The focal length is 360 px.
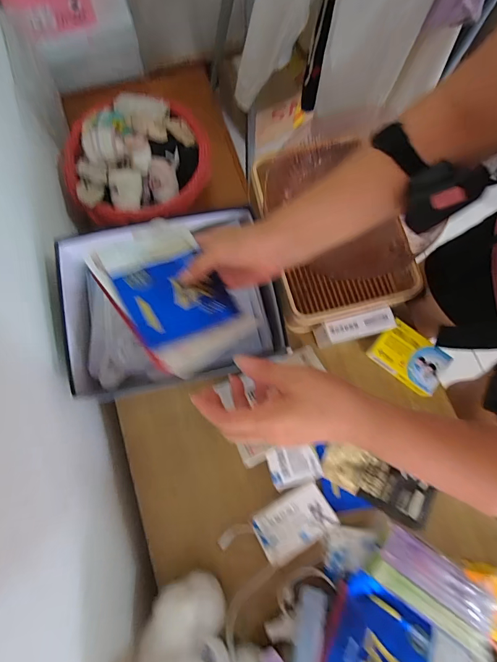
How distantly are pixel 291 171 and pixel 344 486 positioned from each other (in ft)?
1.623

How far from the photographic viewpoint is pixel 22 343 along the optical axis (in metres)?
0.897

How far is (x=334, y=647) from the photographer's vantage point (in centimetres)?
44.4

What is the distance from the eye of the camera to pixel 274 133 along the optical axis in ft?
4.168

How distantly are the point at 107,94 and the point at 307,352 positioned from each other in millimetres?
825

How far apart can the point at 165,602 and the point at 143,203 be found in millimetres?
623

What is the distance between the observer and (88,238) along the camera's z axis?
1.635 feet

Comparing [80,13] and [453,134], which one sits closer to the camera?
[453,134]

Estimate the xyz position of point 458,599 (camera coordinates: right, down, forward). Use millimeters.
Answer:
(259, 329, 478)

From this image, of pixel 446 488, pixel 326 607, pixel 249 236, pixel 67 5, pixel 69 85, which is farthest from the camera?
pixel 69 85

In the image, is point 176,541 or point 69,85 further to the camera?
point 69,85

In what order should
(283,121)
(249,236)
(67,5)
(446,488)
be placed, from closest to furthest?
(446,488)
(249,236)
(67,5)
(283,121)

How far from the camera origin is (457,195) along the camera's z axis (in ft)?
1.009

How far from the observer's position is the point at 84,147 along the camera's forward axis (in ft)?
2.083

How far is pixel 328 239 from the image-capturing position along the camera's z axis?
36.7 centimetres

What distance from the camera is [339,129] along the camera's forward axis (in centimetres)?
55.4

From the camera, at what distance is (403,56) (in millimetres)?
537

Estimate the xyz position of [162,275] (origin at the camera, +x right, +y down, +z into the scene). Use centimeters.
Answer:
(-9.8, -6.6, 39.9)

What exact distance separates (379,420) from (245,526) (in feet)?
1.071

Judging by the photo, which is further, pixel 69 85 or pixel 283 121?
pixel 283 121

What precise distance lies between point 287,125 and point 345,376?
3.480ft

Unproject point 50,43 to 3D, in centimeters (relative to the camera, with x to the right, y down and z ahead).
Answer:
(-42.0, -61.3, 70.3)

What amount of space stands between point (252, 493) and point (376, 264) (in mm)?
410
